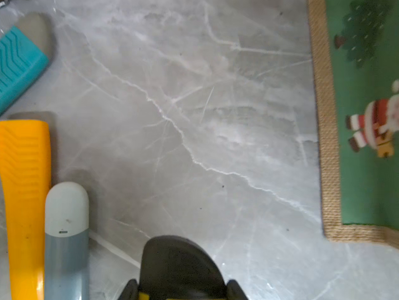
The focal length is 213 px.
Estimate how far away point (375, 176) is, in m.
0.168
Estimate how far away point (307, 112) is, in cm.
19.2
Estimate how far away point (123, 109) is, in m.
0.173
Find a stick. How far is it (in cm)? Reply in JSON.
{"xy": [67, 248], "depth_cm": 14.3}
